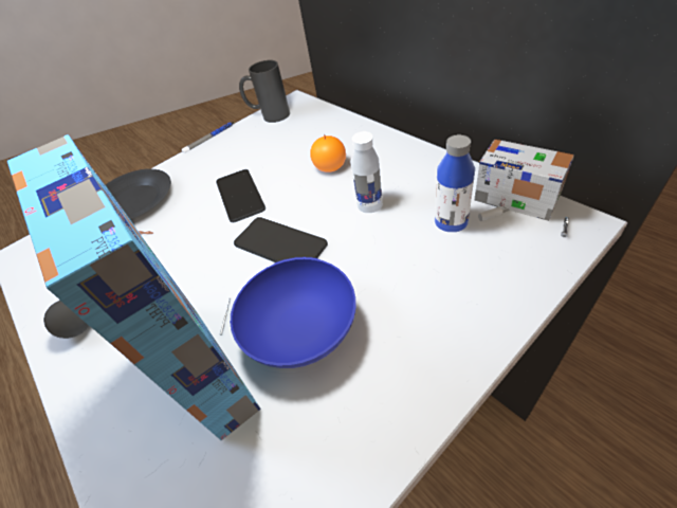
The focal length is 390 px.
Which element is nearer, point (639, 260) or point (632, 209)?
point (632, 209)

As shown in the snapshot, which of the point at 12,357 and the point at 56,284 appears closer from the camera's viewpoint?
the point at 56,284

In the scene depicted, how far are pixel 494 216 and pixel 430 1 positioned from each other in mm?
386

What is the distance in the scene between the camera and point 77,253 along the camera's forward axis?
9.77 inches

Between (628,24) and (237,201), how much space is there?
0.623m

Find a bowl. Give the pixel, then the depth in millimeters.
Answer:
(293, 312), 541 millimeters

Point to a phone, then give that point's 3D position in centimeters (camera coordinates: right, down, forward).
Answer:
(278, 241), at (-9.6, -2.0, 63.3)

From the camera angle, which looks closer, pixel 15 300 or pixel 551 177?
pixel 551 177

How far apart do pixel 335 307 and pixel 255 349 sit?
0.385ft

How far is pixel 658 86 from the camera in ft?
1.651

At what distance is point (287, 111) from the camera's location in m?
0.912

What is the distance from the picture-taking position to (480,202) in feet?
2.094

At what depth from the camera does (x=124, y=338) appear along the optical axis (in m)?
0.285

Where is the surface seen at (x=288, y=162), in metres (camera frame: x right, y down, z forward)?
(-0.102, -0.185, 0.795)

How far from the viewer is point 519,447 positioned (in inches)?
48.44

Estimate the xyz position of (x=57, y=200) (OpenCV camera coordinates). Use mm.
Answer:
(-209, -40, 292)

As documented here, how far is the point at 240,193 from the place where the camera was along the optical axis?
2.411ft

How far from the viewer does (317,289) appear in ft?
1.807

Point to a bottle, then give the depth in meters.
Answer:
(454, 185), 0.537 meters

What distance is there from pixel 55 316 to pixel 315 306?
13.90 inches

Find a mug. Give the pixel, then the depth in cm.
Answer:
[267,91], 85.8 cm
